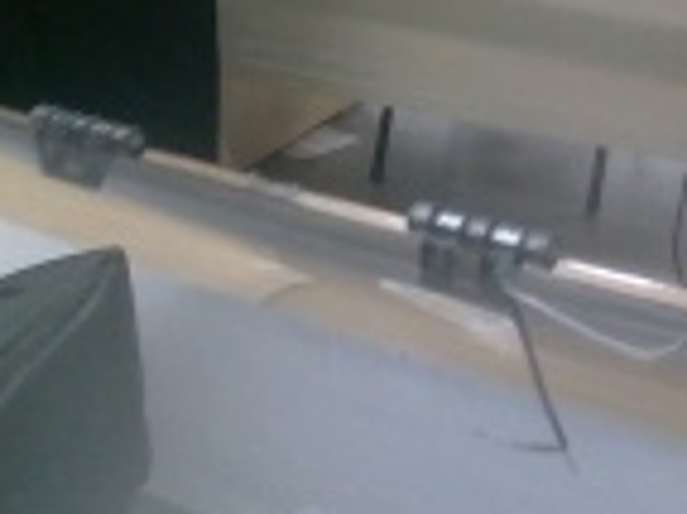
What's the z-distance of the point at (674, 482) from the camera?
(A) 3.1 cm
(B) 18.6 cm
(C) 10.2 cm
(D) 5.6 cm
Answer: B
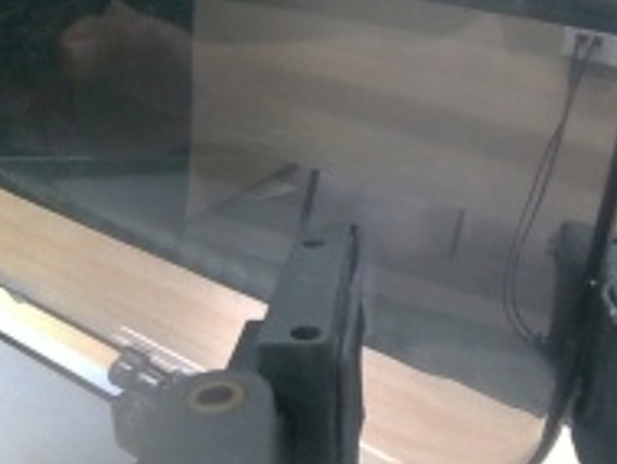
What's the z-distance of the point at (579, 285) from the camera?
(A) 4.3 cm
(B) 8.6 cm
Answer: B
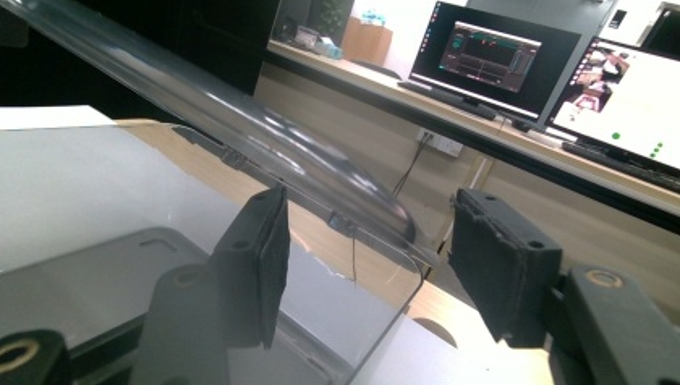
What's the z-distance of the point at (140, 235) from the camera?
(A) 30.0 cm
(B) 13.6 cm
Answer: A
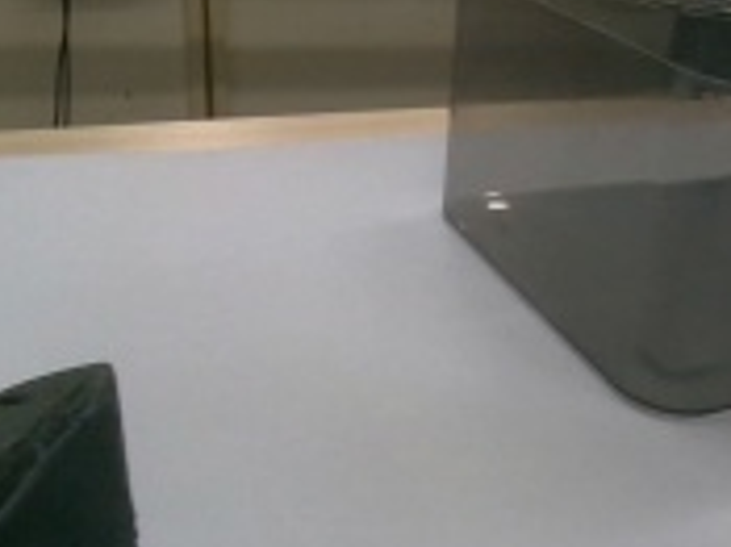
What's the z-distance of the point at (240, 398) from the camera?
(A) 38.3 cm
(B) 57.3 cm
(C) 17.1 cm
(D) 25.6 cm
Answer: D
